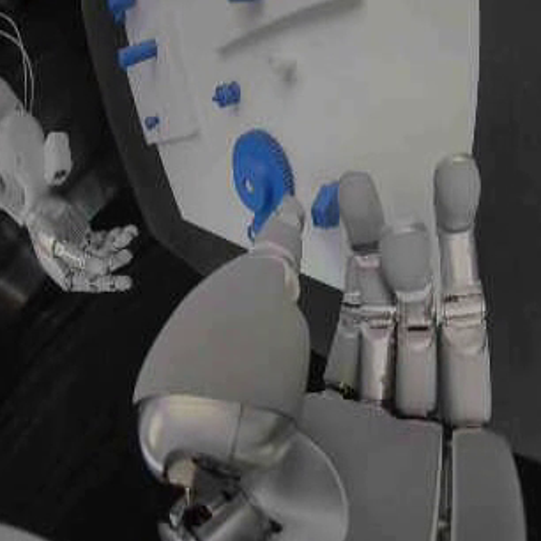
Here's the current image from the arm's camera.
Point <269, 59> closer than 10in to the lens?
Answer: Yes.
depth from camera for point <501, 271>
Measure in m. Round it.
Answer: 0.10
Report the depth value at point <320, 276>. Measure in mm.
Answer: 224
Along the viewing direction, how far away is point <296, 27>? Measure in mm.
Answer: 115
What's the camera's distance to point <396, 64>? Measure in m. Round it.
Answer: 0.09
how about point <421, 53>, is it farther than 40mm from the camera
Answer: Yes.
